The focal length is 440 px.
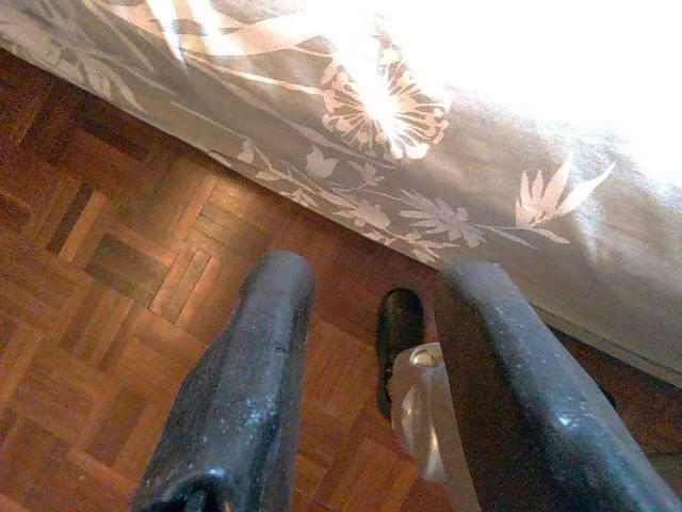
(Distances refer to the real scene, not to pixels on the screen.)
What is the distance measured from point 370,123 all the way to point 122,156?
1.933 feet

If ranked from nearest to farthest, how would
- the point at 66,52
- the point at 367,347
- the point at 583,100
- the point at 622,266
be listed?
the point at 583,100
the point at 622,266
the point at 66,52
the point at 367,347

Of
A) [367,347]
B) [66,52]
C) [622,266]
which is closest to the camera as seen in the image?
[622,266]

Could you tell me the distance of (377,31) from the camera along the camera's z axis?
0.251 m

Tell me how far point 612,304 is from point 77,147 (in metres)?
0.796

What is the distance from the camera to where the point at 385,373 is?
0.626 metres

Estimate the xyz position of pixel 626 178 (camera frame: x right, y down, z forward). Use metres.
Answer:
(0.163, -0.045, 0.239)

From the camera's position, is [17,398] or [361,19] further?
[17,398]

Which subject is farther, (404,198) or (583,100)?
(404,198)

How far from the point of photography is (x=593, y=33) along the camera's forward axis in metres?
0.233

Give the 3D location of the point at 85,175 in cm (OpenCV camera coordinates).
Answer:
(-43.2, -13.9, 71.6)

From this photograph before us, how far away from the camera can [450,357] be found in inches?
3.70

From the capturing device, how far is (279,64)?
27.1 cm

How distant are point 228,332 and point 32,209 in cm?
83.2

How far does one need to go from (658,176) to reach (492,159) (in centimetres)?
9.0

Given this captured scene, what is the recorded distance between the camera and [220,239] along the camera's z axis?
69.4 centimetres

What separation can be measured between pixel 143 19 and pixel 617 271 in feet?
1.163

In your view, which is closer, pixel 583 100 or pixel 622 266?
pixel 583 100

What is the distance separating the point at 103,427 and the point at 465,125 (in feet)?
2.425

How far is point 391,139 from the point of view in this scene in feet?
0.898

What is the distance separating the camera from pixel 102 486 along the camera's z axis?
0.697 m

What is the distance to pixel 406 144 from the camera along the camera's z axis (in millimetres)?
272

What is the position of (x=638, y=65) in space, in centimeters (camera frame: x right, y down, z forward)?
(16.5, -10.6, 23.1)
